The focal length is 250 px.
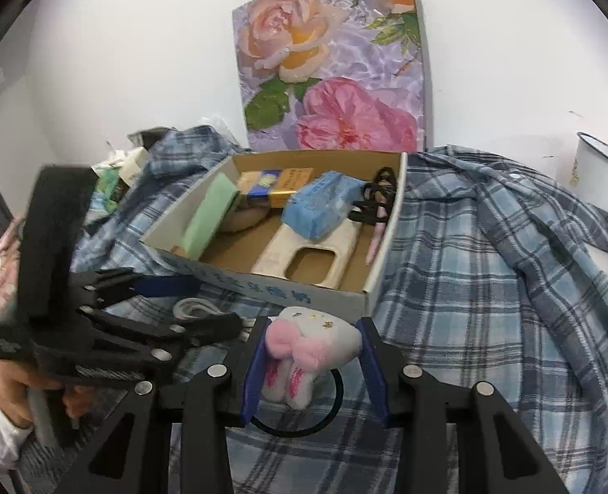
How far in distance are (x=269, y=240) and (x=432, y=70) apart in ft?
1.012

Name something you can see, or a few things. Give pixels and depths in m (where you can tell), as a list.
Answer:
- blue plaid shirt [497,271]: 0.154 m
- shallow cardboard box [337,298]: 0.140 m
- white enamel mug [600,177]
- black elastic ring [296,428]
- floral panel [333,66]: 0.265 m
- pink bow [308,350]: 0.092 m

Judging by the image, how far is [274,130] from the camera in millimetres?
370

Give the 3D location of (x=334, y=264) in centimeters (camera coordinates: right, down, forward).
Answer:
(2.2, 1.2, 18.3)

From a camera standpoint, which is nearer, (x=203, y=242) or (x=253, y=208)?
(x=203, y=242)

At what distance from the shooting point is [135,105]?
0.547 metres

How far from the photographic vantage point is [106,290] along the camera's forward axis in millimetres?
139

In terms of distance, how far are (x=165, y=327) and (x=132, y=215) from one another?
13.26 inches

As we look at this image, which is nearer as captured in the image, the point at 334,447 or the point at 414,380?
the point at 414,380

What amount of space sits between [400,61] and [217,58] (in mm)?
343

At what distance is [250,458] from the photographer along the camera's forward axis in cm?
10.2

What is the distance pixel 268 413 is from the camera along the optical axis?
0.123 metres

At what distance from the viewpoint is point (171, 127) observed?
1.782 feet

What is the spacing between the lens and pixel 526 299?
0.419ft

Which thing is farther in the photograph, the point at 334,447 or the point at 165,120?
the point at 165,120

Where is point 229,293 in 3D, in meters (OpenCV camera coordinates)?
(-0.062, 0.038, 0.201)

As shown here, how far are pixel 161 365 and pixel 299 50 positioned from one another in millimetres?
378

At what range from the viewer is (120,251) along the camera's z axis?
0.309 m
